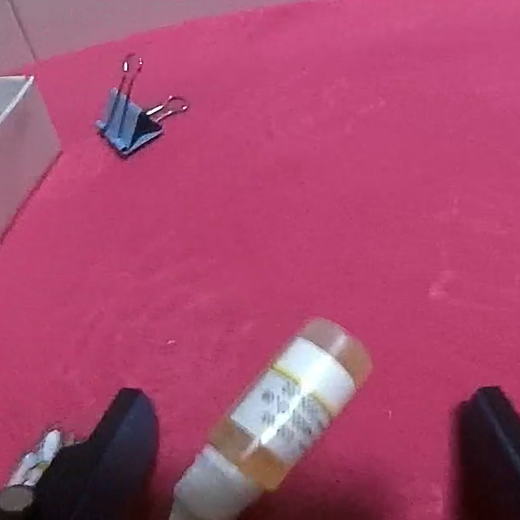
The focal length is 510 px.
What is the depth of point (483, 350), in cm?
13.0
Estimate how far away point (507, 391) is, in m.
0.122
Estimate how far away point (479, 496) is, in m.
0.107
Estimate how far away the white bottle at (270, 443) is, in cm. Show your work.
Actual size: about 1.8 cm
Edge pixels: (231, 410), (294, 464)
Size in pixels = sqrt((294 - 231)^2 + (464 - 410)^2) = 83 px
Distance from the camera = focal length * actual size / size in pixels = 510 * 1.8 / 83 = 11.1 cm
